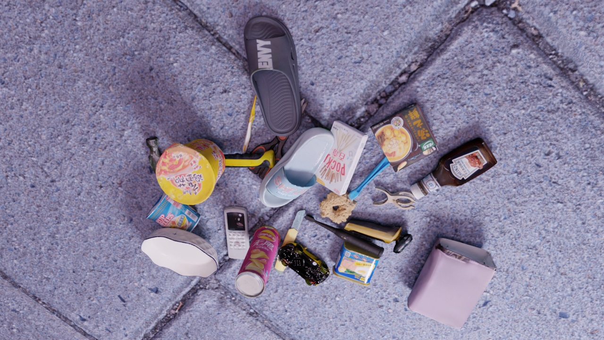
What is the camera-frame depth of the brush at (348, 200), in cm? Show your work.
Opposite edges: (385, 157), (334, 222)
Actual size parallel to the image plane ≈ 20.0 cm
Size in the image = √((385 − 334)² + (222 − 157)²) = 83 px
Focal length ≈ 430 px
Distance = focal length × actual size / size in the image = 430 × 20.0 / 83 = 103.6 cm
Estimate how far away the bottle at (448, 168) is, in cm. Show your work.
Opposite edges: (412, 194), (489, 148)
Actual size parallel to the image plane ≈ 20.6 cm
Size in the image = √((489 − 412)² + (194 − 148)²) = 90 px
Distance = focal length × actual size / size in the image = 430 × 20.6 / 90 = 98.4 cm
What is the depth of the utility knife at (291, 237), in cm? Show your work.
Opposite edges: (300, 210), (278, 271)
Actual size parallel to the image plane ≈ 17.0 cm
Size in the image = √((300 − 278)² + (271 − 210)²) = 65 px
Distance = focal length × actual size / size in the image = 430 × 17.0 / 65 = 112.5 cm
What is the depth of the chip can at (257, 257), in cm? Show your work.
Opposite edges: (271, 226), (245, 296)
Actual size parallel to the image plane ≈ 18.0 cm
Size in the image = √((271 − 245)² + (296 − 226)²) = 75 px
Distance = focal length × actual size / size in the image = 430 × 18.0 / 75 = 103.2 cm
